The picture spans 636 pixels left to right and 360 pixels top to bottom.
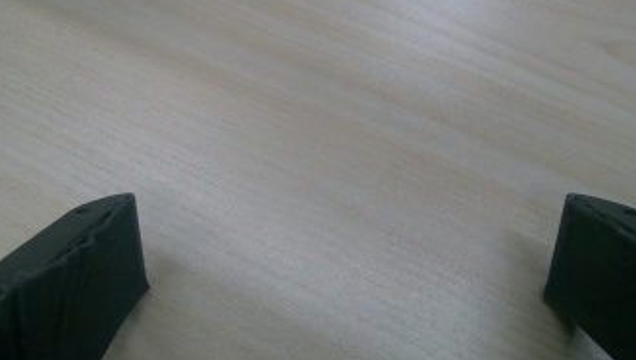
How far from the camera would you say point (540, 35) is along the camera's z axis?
139mm

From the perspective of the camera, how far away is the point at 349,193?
0.376 feet

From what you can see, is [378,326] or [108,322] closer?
[108,322]

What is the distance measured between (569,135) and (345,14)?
0.259 feet

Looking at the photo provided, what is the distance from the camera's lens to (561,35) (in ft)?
0.458

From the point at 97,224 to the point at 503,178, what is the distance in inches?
3.98

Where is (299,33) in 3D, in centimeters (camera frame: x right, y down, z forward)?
(-0.6, -4.8, 13.7)

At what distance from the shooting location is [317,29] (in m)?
0.138

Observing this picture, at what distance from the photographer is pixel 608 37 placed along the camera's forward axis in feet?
0.458

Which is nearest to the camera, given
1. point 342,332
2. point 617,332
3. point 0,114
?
point 617,332

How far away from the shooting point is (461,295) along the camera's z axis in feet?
0.343

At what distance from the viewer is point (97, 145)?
119 mm

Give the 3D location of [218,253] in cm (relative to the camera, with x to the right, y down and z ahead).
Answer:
(-2.6, 1.9, 10.7)

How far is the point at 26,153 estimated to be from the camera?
11.7 centimetres

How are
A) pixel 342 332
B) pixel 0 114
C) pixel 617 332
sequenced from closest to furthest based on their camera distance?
pixel 617 332 → pixel 342 332 → pixel 0 114

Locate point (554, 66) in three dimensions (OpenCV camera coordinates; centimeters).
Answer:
(7.5, -3.6, 13.4)

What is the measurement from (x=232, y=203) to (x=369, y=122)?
0.151 feet

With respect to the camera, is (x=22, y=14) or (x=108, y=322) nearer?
(x=108, y=322)

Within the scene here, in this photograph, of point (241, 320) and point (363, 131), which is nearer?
point (241, 320)

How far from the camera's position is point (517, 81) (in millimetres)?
131

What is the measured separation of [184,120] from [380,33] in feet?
0.227

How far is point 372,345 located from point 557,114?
8.7 centimetres

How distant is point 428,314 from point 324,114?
0.203 feet
